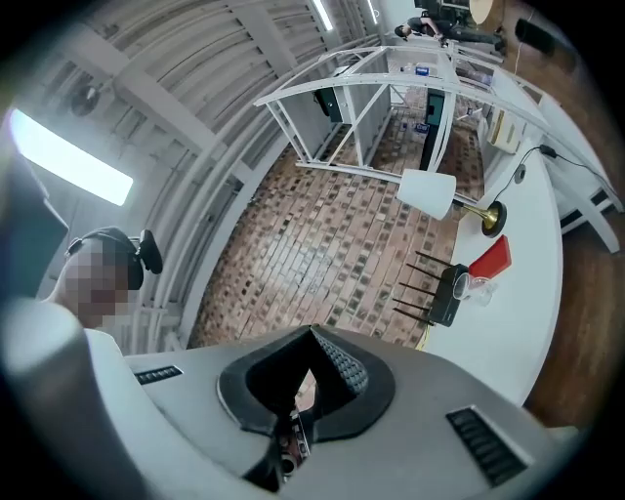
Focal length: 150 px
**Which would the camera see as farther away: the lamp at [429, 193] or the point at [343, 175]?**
The point at [343, 175].

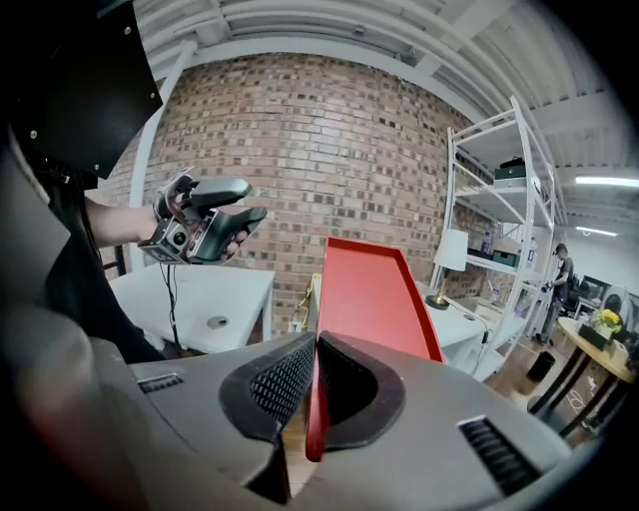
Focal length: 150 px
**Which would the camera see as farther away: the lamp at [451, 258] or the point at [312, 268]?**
The point at [312, 268].

